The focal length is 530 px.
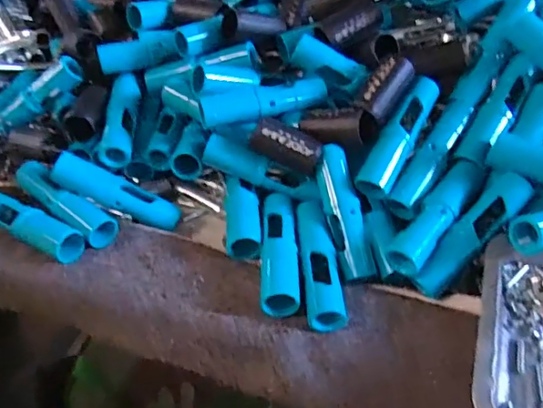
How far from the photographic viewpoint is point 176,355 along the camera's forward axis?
436mm

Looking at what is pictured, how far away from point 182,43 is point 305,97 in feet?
0.485

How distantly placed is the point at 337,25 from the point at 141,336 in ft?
1.110

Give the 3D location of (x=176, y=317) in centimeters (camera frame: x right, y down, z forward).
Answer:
(-7.6, 9.1, 42.1)

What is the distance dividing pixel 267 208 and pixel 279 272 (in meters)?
0.080

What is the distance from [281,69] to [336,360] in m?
0.335

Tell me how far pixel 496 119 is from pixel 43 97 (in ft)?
1.524

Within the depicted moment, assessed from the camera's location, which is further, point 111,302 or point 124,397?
point 124,397

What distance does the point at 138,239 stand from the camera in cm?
48.9

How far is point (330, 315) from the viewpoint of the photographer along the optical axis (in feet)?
1.305

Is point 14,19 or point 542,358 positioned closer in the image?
point 542,358

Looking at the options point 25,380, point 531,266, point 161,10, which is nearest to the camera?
point 531,266

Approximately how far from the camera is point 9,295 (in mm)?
473

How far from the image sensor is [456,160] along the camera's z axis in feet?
1.513

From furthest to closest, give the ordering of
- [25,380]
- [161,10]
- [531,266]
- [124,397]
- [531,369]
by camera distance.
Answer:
[25,380] > [124,397] > [161,10] > [531,266] > [531,369]

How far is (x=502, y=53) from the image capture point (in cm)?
49.3

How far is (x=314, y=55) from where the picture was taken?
49.7 cm

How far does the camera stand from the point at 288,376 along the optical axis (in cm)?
39.6

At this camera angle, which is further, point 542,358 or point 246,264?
point 246,264

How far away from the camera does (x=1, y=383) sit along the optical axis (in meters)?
0.816

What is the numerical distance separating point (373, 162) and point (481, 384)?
0.651 feet

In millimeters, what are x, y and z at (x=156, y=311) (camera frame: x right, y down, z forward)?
(-93, 87, 427)

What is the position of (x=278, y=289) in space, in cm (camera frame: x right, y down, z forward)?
(0.5, 6.6, 40.6)
